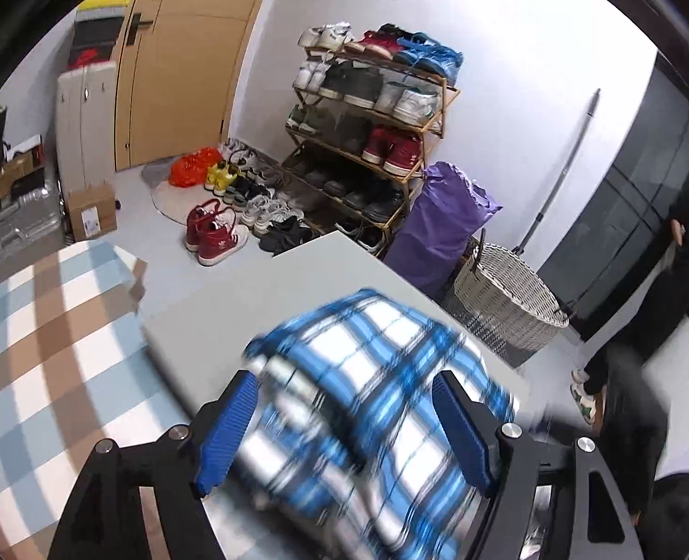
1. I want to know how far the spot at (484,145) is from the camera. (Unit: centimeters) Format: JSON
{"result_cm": 105}
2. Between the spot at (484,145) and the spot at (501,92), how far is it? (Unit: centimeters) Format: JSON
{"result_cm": 27}
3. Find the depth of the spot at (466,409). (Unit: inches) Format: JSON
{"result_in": 3}
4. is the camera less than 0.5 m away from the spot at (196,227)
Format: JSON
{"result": false}
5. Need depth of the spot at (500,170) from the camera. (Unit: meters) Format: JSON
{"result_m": 1.06}
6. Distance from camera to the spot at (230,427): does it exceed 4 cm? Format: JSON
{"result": true}
